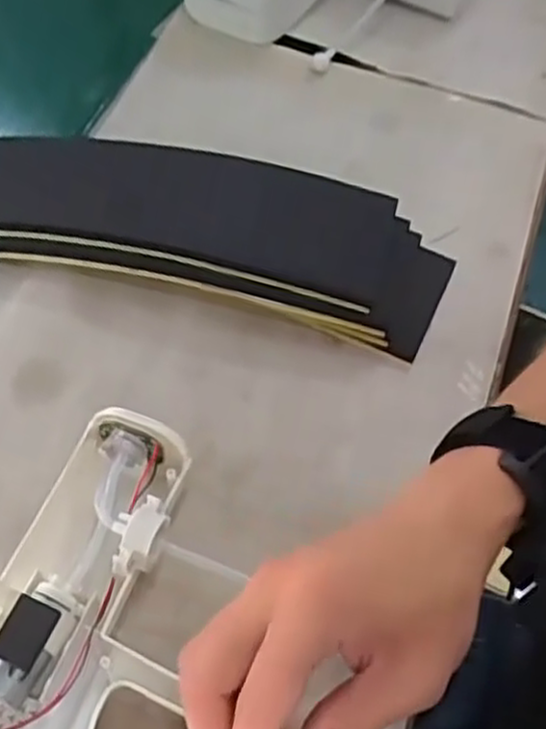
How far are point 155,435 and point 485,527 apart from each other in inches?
7.01

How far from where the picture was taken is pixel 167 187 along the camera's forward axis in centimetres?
55.0

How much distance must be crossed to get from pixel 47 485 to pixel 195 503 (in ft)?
0.282

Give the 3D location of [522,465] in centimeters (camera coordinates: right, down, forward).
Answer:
(10.2, 4.3, 32.3)

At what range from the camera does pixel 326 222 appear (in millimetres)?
541

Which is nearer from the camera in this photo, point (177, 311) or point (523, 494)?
point (523, 494)

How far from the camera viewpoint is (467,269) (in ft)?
1.818

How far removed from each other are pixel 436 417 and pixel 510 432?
14.3cm

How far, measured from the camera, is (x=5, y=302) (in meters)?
0.494

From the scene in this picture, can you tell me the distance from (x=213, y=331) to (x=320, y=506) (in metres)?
0.138

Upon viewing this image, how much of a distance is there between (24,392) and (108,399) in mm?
54

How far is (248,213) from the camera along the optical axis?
0.546 metres

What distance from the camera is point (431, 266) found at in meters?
0.550

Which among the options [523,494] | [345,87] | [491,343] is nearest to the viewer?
[523,494]

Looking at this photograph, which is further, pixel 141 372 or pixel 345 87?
pixel 345 87

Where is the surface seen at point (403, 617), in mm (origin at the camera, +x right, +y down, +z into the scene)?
(46, 90, 269)

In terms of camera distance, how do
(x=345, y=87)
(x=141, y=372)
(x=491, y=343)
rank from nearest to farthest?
(x=141, y=372) → (x=491, y=343) → (x=345, y=87)

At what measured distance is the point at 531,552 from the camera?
32.9cm

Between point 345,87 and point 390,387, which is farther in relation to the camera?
point 345,87

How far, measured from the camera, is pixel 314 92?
63.5 centimetres

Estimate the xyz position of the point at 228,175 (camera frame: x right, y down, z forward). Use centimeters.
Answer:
(-3.2, -12.9, 54.0)

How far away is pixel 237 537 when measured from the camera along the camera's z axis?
0.409 metres

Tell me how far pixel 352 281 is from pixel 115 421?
0.730 ft
